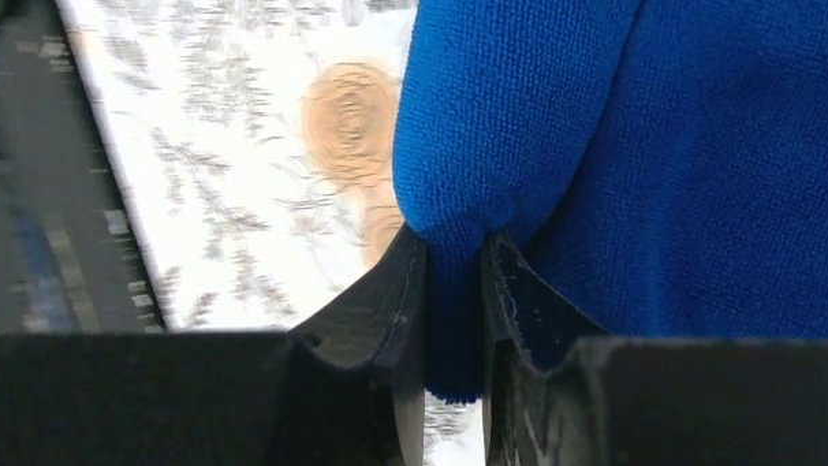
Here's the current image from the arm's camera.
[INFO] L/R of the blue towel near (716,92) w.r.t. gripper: Right
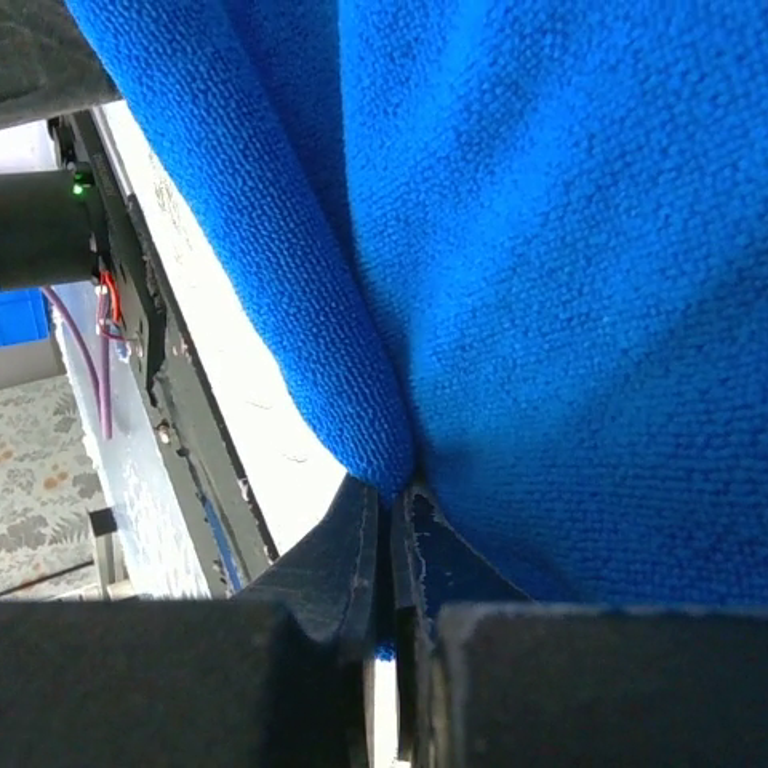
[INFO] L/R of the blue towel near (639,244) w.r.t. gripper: Right
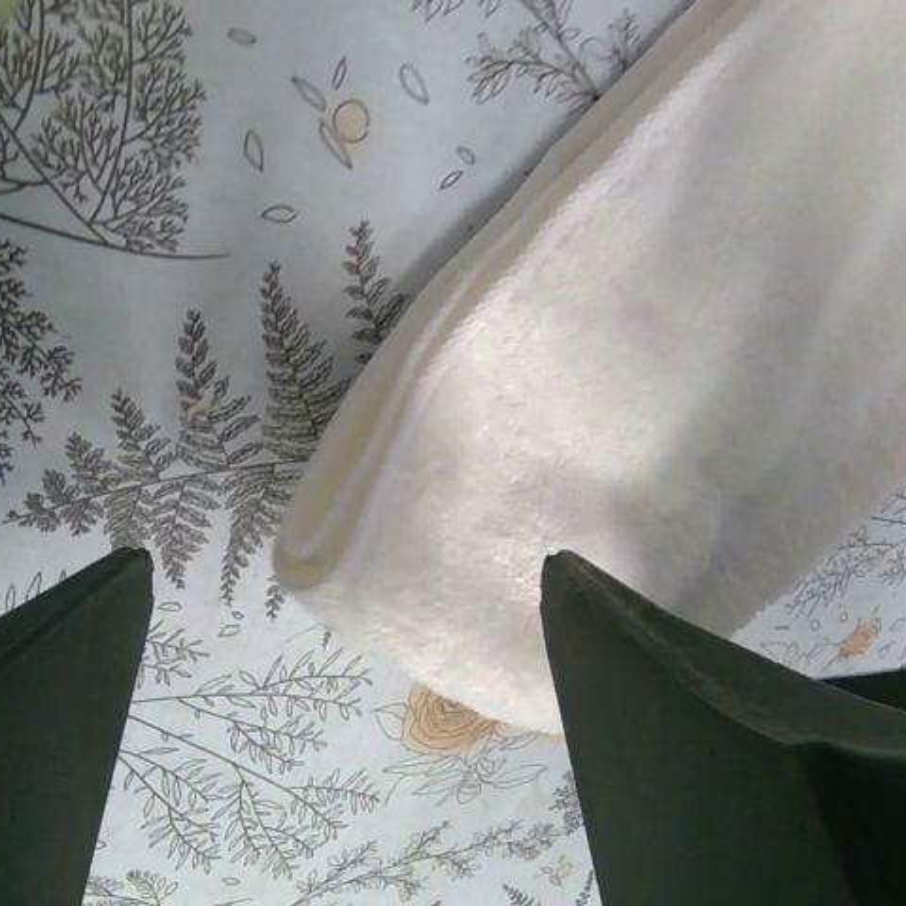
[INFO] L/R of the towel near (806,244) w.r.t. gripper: Right
